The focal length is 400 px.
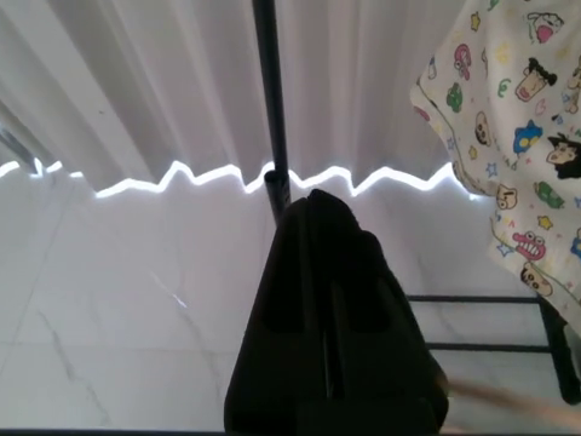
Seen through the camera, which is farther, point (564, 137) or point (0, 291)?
point (0, 291)

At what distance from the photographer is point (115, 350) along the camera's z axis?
1214 millimetres

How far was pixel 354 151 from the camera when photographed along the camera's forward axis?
1.309m

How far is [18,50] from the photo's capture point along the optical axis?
3.261ft

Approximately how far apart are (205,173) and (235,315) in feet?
1.778

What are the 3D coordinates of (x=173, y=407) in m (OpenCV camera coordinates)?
(-0.341, 0.553, 1.129)

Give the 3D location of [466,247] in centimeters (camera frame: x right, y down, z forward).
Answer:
(57.5, 9.7, 130.5)

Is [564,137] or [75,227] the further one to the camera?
[75,227]

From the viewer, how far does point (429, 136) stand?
124.5 centimetres

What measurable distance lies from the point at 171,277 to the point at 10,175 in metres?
0.841

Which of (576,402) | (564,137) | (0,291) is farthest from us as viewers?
(0,291)

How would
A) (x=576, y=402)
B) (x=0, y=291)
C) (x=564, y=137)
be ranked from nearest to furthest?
1. (x=564, y=137)
2. (x=576, y=402)
3. (x=0, y=291)

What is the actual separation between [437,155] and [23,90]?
1.297 m

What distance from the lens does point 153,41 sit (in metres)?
0.978

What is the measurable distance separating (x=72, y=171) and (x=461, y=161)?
1.362m

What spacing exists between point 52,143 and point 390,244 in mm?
1186

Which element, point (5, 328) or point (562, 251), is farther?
point (5, 328)

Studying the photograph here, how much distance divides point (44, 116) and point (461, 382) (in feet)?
4.874

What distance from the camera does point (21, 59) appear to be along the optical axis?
3.351 ft

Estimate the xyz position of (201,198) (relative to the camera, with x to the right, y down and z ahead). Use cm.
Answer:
(-32.5, -7.3, 142.9)

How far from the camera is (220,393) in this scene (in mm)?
1109

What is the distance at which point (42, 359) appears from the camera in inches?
47.66

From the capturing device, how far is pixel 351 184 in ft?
4.638
